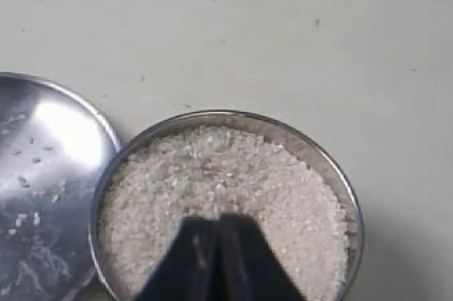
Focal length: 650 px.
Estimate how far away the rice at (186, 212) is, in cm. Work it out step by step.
Physical size ≈ 12.7 cm
Opposite edges: (101, 207), (346, 224)
Apparent size = √((346 - 101)² + (224 - 207)²) = 246 px
Depth = focal length × physical size / apparent size = 650 × 12.7 / 246 = 33.6 cm
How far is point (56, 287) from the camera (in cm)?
36.3
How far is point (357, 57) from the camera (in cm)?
51.4
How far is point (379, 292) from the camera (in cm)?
37.9
